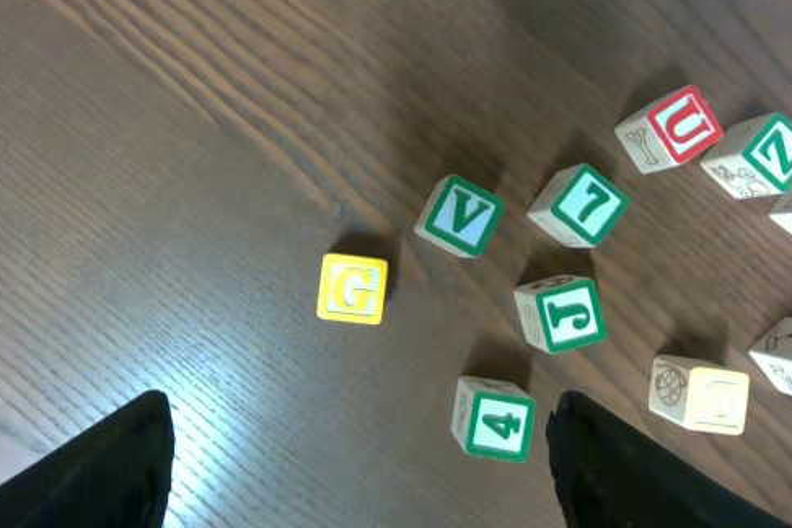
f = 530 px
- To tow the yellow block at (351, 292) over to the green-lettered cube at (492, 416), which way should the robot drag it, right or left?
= right
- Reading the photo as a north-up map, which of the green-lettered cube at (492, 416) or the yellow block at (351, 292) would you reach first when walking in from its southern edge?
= the green-lettered cube
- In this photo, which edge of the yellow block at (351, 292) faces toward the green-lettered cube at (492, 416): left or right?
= right
